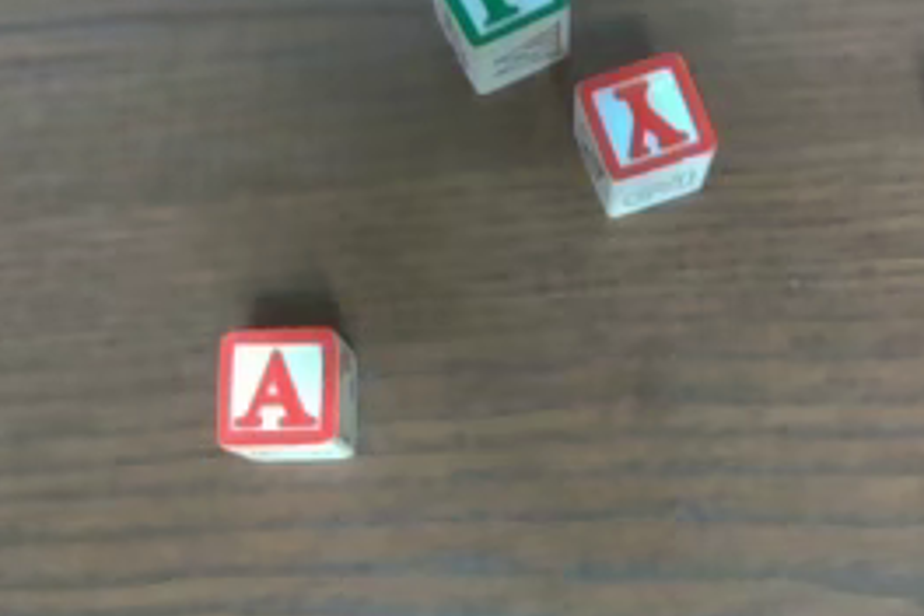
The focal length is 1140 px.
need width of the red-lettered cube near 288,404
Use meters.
0.034 m.

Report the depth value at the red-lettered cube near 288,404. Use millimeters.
284 mm.

